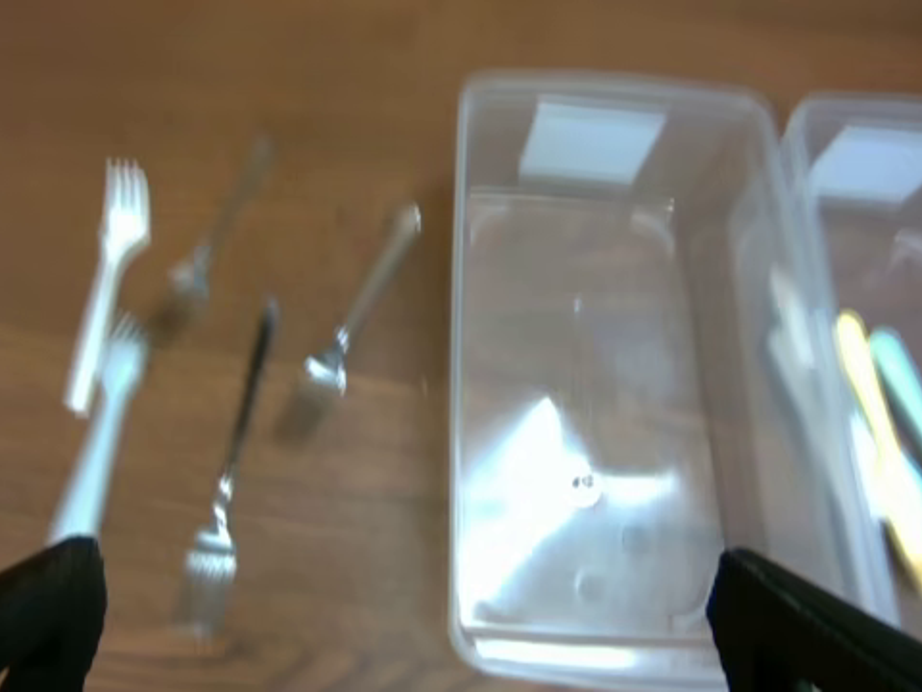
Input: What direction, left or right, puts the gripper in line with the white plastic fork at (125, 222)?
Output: left
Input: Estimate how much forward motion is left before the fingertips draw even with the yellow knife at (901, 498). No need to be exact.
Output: about 220 millimeters
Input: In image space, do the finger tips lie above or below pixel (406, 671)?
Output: above
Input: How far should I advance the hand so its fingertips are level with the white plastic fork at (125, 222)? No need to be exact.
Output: about 354 millimeters
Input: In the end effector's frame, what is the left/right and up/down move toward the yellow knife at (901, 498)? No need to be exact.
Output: 292 millimeters right, 171 millimeters down
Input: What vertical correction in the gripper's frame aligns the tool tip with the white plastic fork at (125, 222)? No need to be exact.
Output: 40 millimeters down
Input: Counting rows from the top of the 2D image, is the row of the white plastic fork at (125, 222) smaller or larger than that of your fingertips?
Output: smaller
